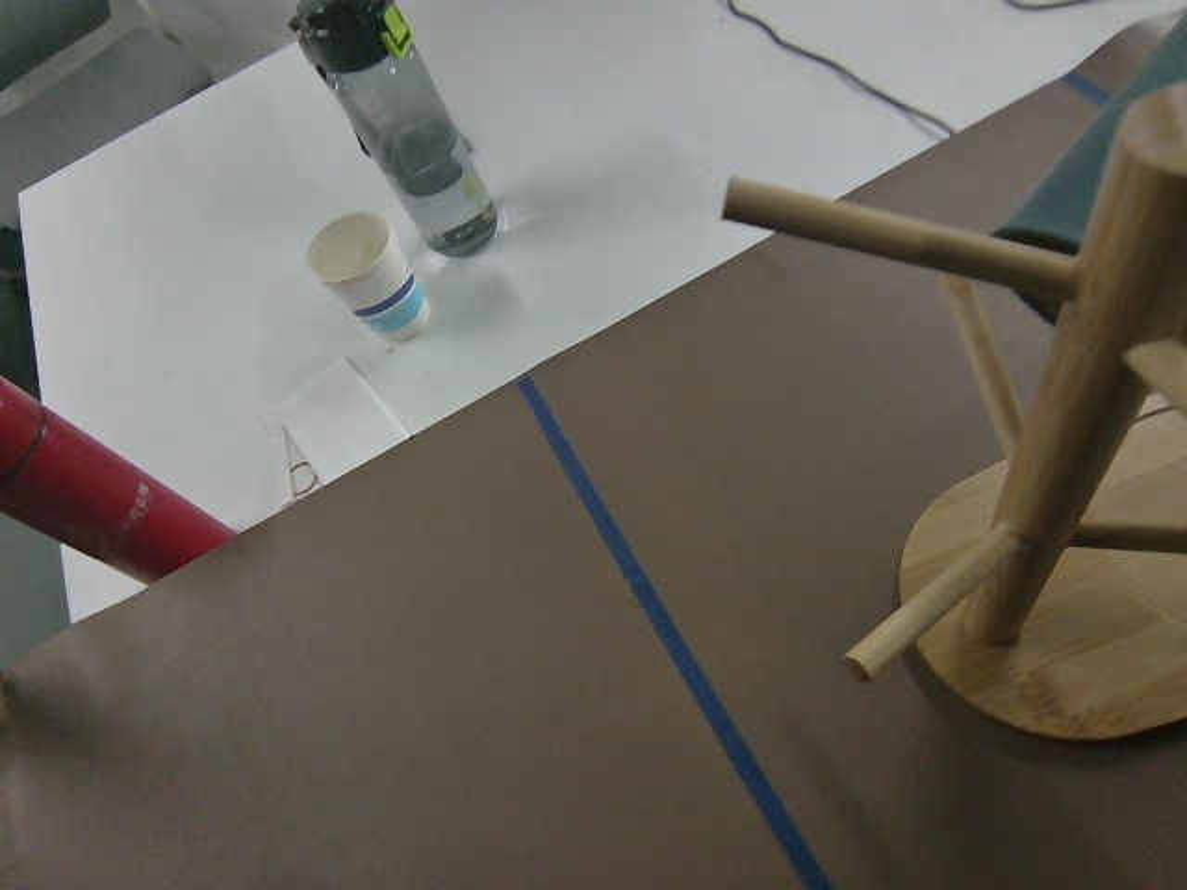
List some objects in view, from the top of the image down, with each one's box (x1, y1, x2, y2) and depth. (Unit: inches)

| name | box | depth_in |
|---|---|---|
| clear water bottle | [289, 0, 497, 256] | 23.3 |
| wooden mug rack | [725, 85, 1187, 740] | 15.1 |
| paper cup | [306, 213, 430, 341] | 26.6 |
| white paper | [273, 358, 408, 484] | 27.3 |
| red thermos bottle | [0, 376, 234, 582] | 19.6 |

